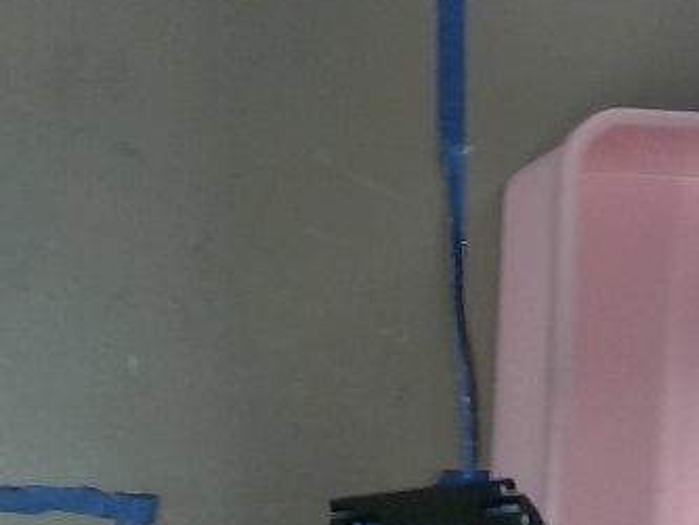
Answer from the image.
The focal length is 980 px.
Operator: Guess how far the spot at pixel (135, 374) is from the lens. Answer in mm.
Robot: The depth is 332 mm.
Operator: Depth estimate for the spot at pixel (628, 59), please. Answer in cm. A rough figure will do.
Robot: It's about 34 cm away.
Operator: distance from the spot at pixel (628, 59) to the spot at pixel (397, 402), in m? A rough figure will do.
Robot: Estimated: 0.14 m.
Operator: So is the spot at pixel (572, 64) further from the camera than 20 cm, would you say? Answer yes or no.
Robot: Yes
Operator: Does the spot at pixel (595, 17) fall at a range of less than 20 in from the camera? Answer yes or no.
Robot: Yes
